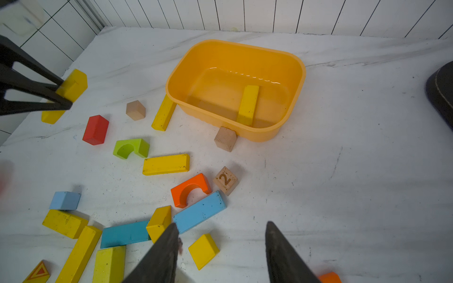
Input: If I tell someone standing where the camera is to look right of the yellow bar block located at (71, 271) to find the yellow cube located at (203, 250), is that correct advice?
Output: yes
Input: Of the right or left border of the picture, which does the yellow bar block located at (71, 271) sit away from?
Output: right
